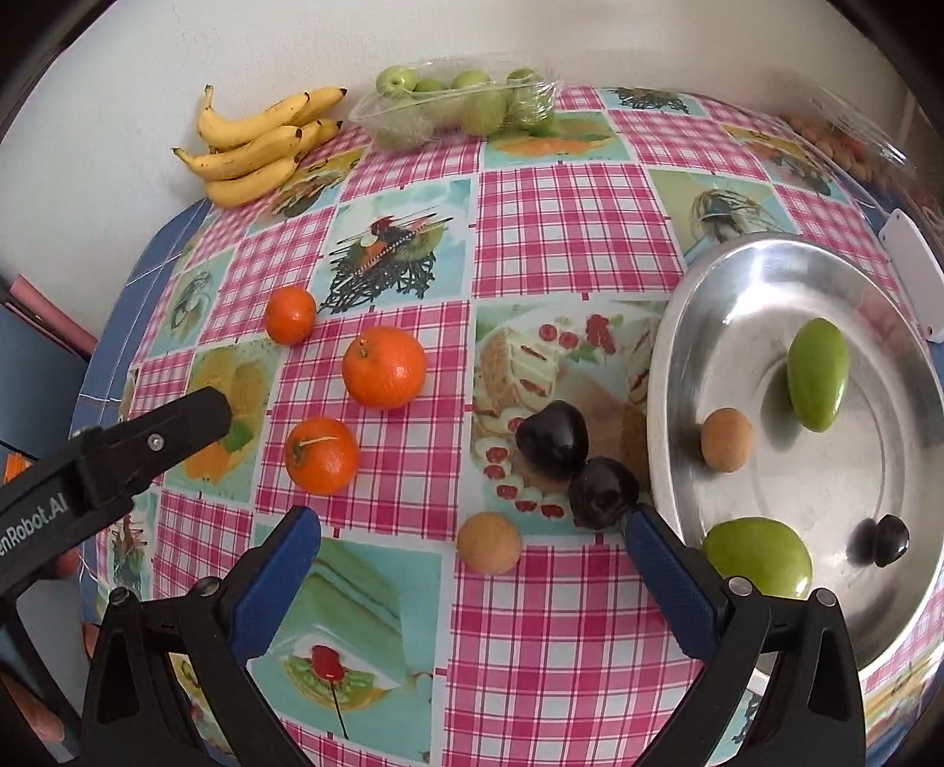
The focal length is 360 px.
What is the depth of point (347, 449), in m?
0.157
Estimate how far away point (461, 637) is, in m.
0.134
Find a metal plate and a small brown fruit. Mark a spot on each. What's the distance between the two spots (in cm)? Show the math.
Metal plate: pixel (697, 331), depth: about 14.0 cm
Small brown fruit: pixel (488, 541), depth: about 12.9 cm
Gap across the image: about 12.9 cm
Depth gap = 14.0 - 12.9 = 1.1 cm
Straight-line distance = sqrt(gap across the image^2 + depth gap^2) = sqrt(12.9^2 + 1.1^2) = 12.9 cm
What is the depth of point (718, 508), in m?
0.126
